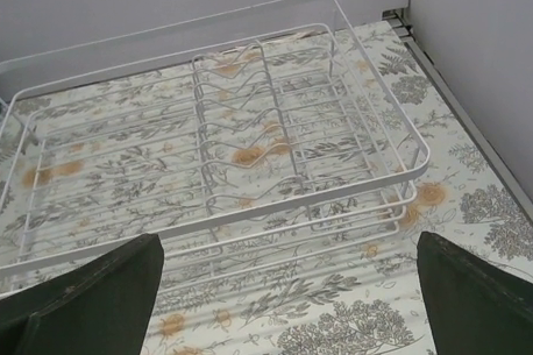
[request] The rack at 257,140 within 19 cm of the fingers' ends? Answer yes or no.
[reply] no
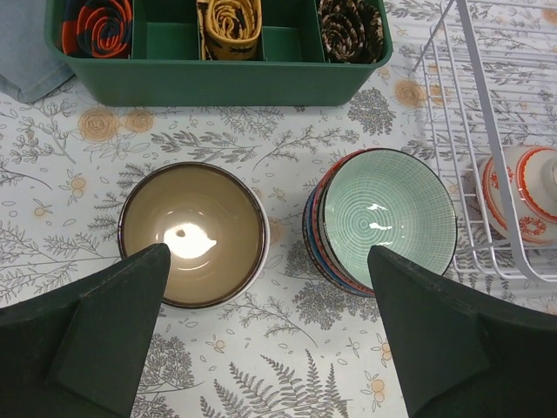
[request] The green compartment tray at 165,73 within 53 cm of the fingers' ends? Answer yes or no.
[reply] yes
